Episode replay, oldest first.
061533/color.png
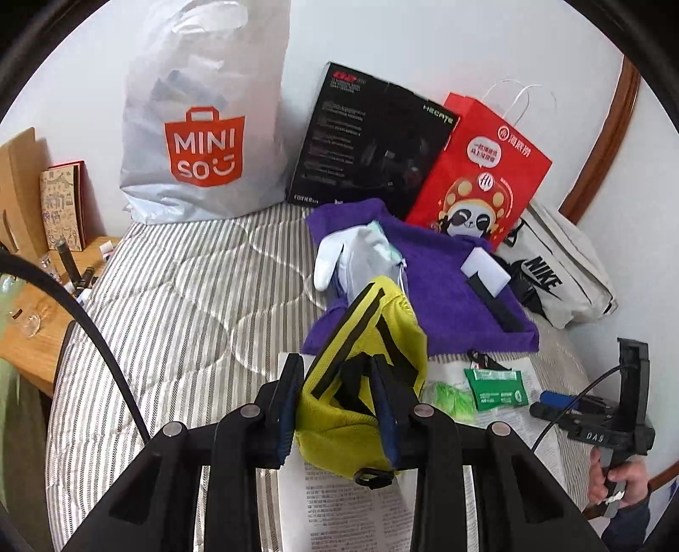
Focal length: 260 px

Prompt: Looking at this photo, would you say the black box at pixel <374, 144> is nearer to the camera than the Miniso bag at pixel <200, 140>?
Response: No.

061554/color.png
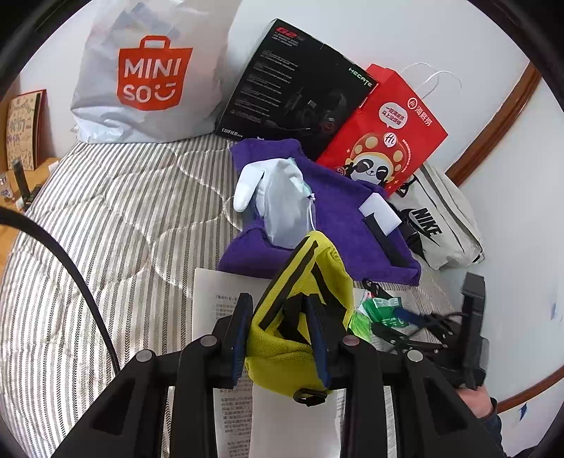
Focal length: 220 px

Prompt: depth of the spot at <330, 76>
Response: 27.0 centimeters.

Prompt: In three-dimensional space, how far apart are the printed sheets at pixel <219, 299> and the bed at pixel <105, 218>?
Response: 14.7 centimeters.

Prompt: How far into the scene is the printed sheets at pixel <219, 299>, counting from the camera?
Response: 18.7 centimeters.

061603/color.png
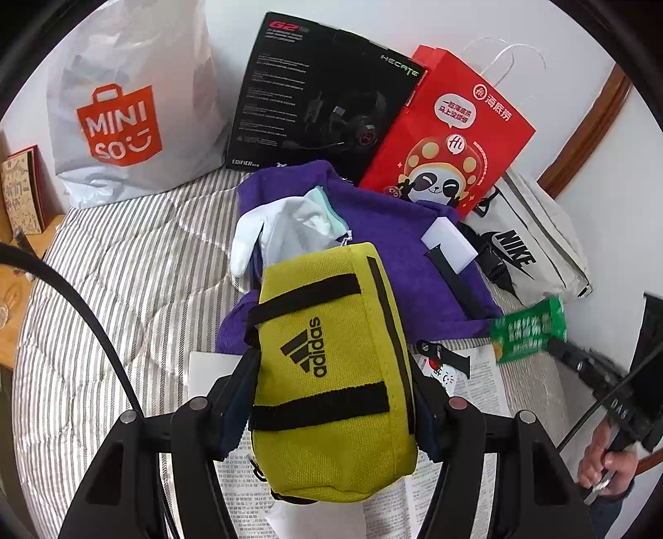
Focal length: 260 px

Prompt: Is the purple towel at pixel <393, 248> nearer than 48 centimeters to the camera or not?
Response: Yes.

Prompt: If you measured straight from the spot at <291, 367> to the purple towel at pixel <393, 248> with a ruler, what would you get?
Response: 28.4 centimeters.

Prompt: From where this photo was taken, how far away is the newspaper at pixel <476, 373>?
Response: 28.0 centimeters.

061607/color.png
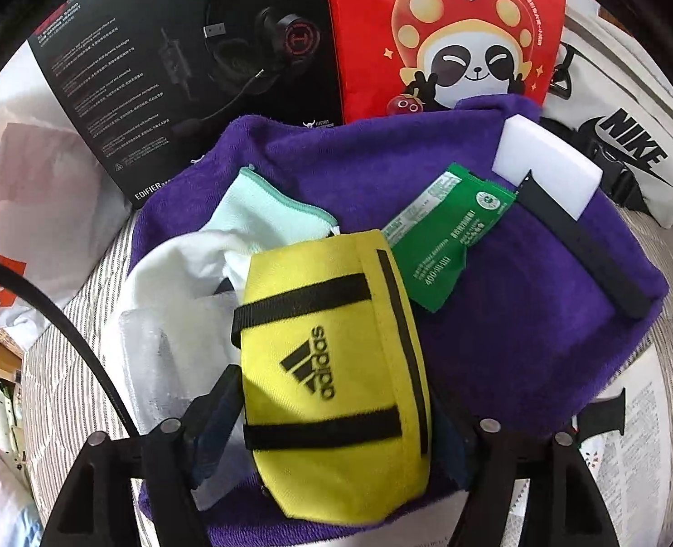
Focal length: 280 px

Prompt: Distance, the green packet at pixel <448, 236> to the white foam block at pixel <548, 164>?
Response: 10.1 centimeters.

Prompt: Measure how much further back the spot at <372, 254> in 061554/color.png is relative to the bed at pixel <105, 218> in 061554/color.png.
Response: 18.7 centimeters.

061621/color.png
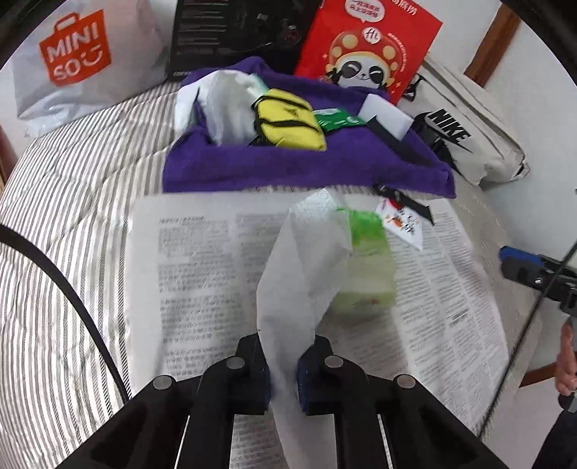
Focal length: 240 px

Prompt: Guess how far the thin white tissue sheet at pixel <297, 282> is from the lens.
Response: 9.6 centimeters.

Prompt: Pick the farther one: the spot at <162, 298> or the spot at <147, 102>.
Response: The spot at <147, 102>.

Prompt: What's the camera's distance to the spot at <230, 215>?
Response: 17.3 centimeters.

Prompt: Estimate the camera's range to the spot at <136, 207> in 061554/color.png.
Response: 19.6 centimeters.

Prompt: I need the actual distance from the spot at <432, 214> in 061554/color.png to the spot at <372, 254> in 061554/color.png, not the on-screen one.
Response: 26.2 centimeters.

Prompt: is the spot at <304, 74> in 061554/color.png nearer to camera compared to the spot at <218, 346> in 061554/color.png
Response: No.

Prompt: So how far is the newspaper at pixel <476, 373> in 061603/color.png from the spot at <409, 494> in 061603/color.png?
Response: 18.1 centimeters.

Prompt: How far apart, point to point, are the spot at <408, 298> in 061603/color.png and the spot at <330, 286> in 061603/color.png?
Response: 22.1 centimeters.

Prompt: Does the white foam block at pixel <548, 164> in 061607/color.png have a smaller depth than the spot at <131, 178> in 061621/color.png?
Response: Yes.

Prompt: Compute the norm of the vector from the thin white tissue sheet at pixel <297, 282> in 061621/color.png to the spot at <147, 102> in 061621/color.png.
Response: 32.4 centimeters.

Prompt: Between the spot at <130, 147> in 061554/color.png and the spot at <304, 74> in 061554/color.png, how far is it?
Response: 28.6 centimeters.

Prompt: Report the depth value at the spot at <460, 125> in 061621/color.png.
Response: 35.2 centimeters.

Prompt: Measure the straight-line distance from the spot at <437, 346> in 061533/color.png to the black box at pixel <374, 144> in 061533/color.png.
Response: 29.0 centimeters.

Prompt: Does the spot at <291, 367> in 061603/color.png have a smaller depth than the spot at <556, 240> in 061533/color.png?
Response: Yes.

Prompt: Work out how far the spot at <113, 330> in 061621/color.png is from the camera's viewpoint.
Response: 10.5 centimeters.

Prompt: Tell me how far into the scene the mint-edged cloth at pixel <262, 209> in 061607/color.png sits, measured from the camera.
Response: 15.5 centimeters.

